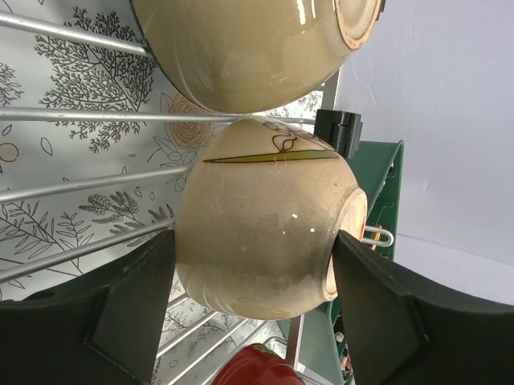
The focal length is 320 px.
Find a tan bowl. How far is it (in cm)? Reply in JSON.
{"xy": [270, 194], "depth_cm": 12.5}
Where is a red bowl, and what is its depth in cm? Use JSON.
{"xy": [255, 365], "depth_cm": 21.9}
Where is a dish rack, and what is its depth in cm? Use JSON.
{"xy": [8, 276], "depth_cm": 13.2}
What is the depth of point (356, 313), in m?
0.109
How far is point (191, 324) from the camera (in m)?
0.247
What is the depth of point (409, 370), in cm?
7.3
